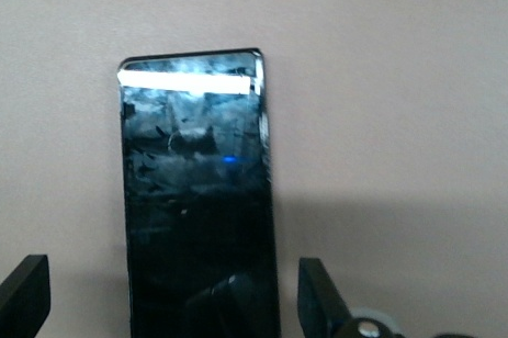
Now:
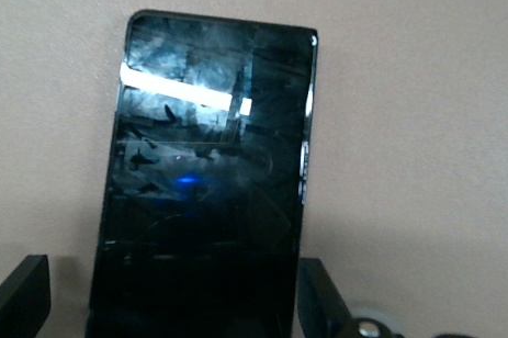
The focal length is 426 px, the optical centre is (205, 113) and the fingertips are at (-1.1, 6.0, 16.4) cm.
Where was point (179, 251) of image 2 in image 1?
[185, 230]
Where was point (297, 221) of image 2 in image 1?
[268, 197]
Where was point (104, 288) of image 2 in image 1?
[136, 263]
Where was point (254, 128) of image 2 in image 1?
[223, 132]
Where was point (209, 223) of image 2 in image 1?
[203, 208]
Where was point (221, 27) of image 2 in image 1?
[186, 61]
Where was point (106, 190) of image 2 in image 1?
[125, 194]
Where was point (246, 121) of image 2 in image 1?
[217, 127]
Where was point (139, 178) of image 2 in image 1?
[147, 182]
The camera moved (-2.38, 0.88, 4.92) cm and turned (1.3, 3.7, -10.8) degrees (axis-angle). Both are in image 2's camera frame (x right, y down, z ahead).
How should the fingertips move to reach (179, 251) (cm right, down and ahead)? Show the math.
Match in image 1: (185, 230)
Lens distortion: small
With the camera's turn undone = (185, 230) rotated by (-1.3, -3.7, 10.8) degrees = (134, 233)
Shift in x = 134 − 179 = -45 px
Pixels from centre = 134 − 205 = -71 px
Depth = (focal length × move right − pixels from centre × move ahead) / shift = (426 × (-2.38) − (-71) × 4.92) / (-45) = (-1013.88 − (-349.32)) / (-45) = -664.56 / (-45) = 14.8 cm
Right of the camera = (x − centre x) × depth / focal length = (179 − 205) × 14.8 / 426 = -0.9 cm
Down from the camera = (y − centre y) × depth / focal length = (251 − 113) × 14.8 / 426 = 4.8 cm
Offset = (right, down, depth) − fingertips = (-0.9, 4.8, 14.8) − (-1.1, 6.0, 16.4) = (0.2, -1.2, -1.6) cm
Is that point where the fingertips would close? maybe
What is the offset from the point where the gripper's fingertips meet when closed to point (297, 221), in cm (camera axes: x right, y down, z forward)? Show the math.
Match in image 1: (268, 197)
Lens distortion: small
With the camera's turn undone = (268, 197) rotated by (-1.3, -3.7, 10.8) degrees = (223, 214)
Shift in x = 223 − 297 = -74 px
Pixels from centre = 223 − 205 = 18 px
Depth = (focal length × move right − pixels from centre × move ahead) / shift = (426 × (-2.38) − 18 × 4.92) / (-74) = (-1013.88 − 88.56) / (-74) = -1102.44 / (-74) = 14.9 cm
Right of the camera = (x − centre x) × depth / focal length = (297 − 205) × 14.9 / 426 = 3.2 cm
Down from the camera = (y − centre y) × depth / focal length = (221 − 113) × 14.9 / 426 = 3.8 cm
Offset = (right, down, depth) − fingertips = (3.2, 3.8, 14.9) − (-1.1, 6.0, 16.4) = (4.3, -2.2, -1.5) cm
Is that point where the fingertips would close? no
